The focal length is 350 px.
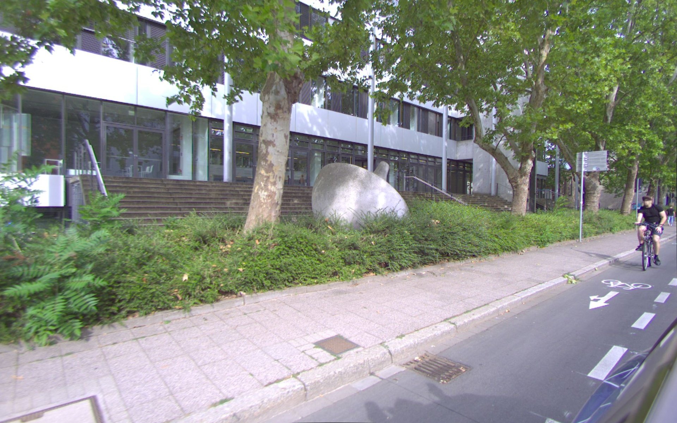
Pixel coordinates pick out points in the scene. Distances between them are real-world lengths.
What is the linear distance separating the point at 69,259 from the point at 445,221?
7.04 meters

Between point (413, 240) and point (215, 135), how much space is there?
1380 cm

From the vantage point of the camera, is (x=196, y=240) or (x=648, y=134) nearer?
(x=196, y=240)

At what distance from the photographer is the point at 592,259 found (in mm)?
9274

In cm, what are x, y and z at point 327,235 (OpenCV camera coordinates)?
(-10, 46, 580)

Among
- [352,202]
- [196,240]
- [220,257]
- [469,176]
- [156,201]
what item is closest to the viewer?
[220,257]

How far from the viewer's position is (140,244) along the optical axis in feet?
13.8

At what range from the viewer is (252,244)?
16.8 ft

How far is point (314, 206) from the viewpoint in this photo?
666 centimetres

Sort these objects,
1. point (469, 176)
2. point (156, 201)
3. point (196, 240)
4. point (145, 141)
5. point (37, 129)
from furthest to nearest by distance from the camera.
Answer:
point (469, 176), point (145, 141), point (37, 129), point (156, 201), point (196, 240)

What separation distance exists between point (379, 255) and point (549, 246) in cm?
769

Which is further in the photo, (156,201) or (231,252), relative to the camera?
(156,201)

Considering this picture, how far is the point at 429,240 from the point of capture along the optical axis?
287 inches

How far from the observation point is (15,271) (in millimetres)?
3254

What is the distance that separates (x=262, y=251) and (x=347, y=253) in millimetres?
1603

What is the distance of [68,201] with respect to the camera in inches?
546

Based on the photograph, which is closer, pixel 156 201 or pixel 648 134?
pixel 156 201

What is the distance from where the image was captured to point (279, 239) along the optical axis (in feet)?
16.5

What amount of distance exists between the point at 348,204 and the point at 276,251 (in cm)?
288

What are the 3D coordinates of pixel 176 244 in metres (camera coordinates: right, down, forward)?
(-2.08, 0.47, 4.63)

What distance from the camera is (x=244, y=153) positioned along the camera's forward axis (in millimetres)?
31448

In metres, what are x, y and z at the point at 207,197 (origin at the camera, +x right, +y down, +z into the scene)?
(-4.27, -0.31, 11.85)

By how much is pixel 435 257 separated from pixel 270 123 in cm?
457
